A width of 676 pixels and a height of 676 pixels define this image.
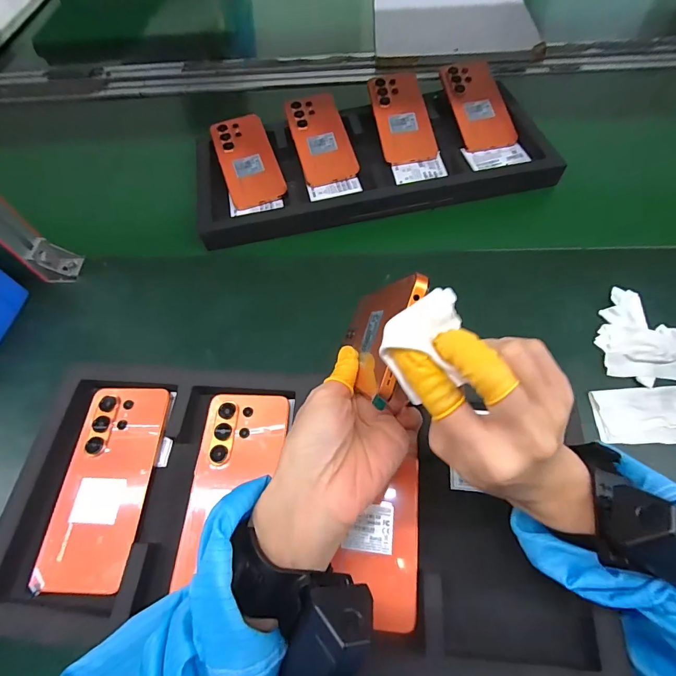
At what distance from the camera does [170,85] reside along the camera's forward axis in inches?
28.24

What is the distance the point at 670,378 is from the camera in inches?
14.53

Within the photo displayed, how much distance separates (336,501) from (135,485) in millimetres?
222

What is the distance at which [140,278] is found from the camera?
0.462 metres

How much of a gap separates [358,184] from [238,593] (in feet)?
1.591

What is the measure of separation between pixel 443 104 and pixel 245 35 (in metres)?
1.088

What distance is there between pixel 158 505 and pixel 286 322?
0.222 m

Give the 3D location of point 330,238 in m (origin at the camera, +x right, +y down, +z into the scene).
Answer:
(-0.010, -0.143, 0.558)

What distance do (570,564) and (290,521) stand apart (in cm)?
17.7

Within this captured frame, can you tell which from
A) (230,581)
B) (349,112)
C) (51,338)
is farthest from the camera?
(349,112)

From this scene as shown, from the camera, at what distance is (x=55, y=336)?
0.431 meters

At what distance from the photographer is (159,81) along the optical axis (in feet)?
2.339

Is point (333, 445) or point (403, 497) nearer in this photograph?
point (333, 445)

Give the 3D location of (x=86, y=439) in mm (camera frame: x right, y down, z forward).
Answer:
(-234, 95, 360)

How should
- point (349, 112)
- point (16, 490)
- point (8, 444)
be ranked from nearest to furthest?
point (16, 490)
point (8, 444)
point (349, 112)

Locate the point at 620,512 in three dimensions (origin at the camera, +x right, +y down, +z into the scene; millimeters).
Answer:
(150, 93, 206)

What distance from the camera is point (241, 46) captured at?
131.1 centimetres

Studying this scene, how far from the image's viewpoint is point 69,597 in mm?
300

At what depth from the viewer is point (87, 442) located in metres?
0.358

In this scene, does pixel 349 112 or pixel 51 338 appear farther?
pixel 349 112

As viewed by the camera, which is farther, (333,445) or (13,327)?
(13,327)

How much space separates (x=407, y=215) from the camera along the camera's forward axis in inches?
21.89

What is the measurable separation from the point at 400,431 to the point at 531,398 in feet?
0.302
